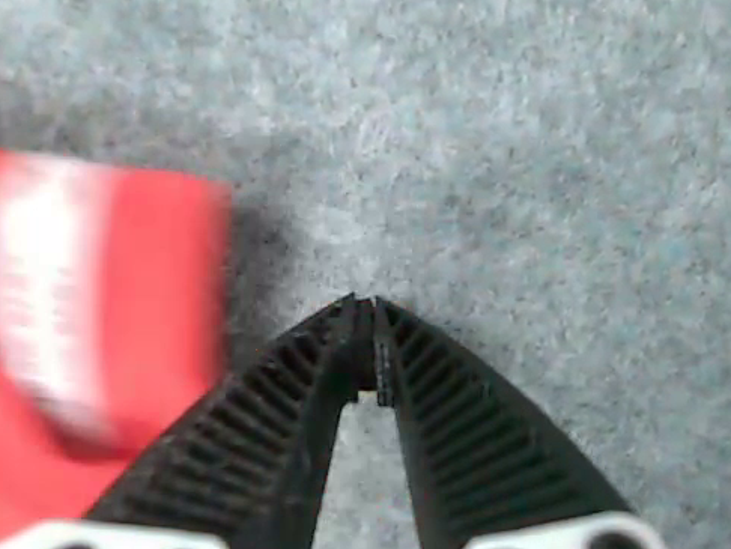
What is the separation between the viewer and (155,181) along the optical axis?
0.118m

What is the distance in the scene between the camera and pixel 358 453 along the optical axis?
0.456 ft

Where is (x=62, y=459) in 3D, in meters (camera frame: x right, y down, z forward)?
(-0.056, 0.034, 0.131)

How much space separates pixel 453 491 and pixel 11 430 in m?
0.088

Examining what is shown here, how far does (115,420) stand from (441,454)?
67mm

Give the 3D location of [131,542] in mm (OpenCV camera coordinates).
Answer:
(-26, 29, 78)

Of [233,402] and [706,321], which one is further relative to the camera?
[706,321]

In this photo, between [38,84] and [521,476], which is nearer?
[521,476]

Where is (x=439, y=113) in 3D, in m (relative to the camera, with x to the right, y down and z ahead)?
(0.013, -0.028, 0.119)

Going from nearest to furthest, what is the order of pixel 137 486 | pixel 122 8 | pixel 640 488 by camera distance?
pixel 137 486 < pixel 122 8 < pixel 640 488

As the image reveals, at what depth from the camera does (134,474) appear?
0.091 m

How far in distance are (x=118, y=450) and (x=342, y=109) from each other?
0.251 feet

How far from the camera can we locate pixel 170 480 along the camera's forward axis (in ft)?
0.295

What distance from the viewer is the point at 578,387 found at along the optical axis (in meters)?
0.134

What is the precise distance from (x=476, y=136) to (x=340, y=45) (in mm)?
28

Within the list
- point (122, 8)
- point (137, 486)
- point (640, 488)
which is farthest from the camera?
point (640, 488)

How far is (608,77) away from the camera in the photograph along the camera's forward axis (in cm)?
11.7

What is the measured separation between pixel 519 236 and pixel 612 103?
2.9 cm

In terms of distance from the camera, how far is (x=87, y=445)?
0.435 ft

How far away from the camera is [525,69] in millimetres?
117

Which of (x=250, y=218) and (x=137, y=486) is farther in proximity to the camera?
(x=250, y=218)

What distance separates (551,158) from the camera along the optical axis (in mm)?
121

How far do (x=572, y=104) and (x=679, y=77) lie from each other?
19 millimetres
